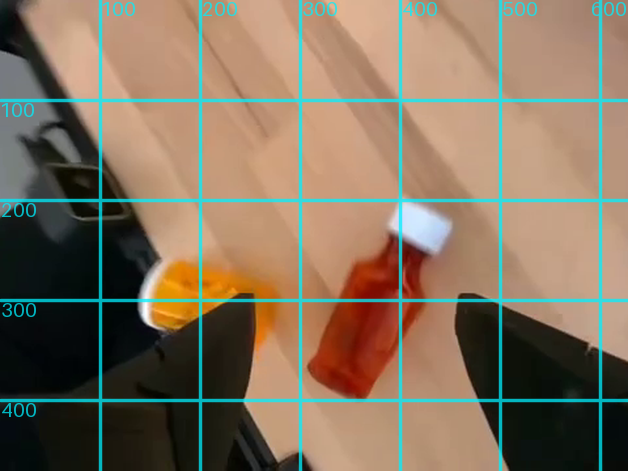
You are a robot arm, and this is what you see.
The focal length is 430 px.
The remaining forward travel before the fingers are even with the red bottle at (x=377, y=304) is 4 inches.
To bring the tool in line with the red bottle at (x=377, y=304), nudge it right.
